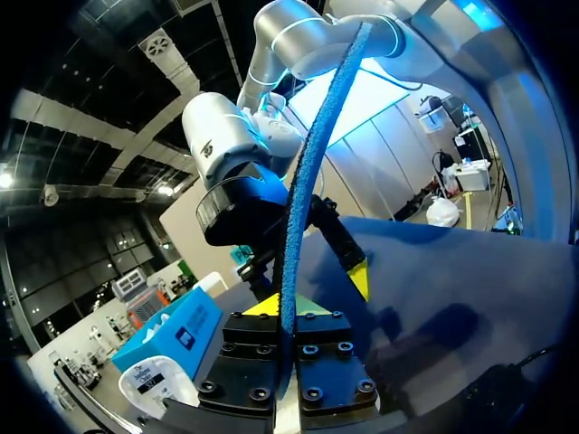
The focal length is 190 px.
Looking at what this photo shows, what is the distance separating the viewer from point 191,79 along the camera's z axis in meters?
3.480

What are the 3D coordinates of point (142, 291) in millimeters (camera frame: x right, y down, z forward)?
(-2330, 1124, 2251)

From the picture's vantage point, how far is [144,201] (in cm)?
595.0

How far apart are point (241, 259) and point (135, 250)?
270.59 inches

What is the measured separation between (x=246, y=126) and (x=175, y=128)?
6.119 meters

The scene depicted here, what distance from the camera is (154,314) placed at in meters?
2.211

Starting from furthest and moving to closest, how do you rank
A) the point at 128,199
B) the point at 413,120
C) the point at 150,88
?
the point at 128,199
the point at 150,88
the point at 413,120

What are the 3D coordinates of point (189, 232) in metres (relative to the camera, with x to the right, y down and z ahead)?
(-1.366, 0.158, 2.402)

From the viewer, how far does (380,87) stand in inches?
51.03

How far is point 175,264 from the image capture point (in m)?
5.849

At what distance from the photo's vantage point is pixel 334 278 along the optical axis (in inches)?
16.65

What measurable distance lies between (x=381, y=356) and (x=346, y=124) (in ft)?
6.116

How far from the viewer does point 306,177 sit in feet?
0.232

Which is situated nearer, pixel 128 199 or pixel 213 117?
pixel 213 117

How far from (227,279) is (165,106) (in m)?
4.800

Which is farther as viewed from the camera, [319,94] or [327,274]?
[319,94]

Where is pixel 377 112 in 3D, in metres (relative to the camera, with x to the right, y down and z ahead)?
(0.831, -1.012, 1.427)

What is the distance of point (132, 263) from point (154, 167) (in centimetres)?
370.4

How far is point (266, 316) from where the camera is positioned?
0.278ft

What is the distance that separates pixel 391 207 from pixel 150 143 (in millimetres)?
6364

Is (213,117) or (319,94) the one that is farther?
(319,94)

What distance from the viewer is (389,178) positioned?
2065 millimetres

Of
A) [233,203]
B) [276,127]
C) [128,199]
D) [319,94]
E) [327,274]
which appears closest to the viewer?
[233,203]
